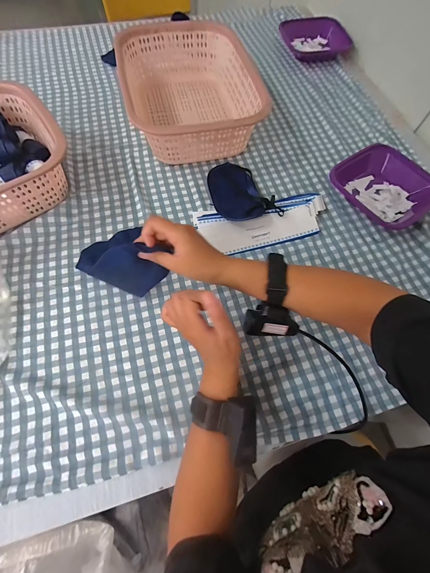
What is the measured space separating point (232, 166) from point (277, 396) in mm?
461

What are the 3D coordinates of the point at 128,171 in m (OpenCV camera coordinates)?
(-0.182, -0.242, 0.548)

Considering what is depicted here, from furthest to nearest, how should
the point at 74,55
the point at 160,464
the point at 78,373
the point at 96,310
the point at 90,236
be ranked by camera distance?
the point at 74,55 → the point at 90,236 → the point at 96,310 → the point at 78,373 → the point at 160,464

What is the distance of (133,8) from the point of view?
111.5cm

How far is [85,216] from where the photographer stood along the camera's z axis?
19.61 inches

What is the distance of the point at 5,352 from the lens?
15.29 inches

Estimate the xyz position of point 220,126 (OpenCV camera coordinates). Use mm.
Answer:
(11, -295, 478)

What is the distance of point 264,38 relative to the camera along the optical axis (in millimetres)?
774

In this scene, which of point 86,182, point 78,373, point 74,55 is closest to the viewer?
point 78,373

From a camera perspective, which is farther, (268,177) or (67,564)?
(268,177)

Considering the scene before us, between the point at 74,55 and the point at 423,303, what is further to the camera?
the point at 74,55

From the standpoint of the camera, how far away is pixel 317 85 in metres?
0.70

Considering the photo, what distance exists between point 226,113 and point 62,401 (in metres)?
0.68

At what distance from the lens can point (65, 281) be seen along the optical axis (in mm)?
445

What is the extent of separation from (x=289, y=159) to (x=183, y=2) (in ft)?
3.72

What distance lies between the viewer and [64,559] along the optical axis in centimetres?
34.2

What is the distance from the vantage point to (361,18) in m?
0.83

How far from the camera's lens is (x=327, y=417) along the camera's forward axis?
0.37m

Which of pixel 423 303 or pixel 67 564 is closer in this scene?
pixel 423 303

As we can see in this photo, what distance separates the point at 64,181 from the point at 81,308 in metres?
0.25

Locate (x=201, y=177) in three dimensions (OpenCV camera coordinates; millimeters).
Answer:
(-29, -230, 549)

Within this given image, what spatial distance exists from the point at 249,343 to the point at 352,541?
0.24 meters

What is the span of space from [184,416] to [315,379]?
0.20 m
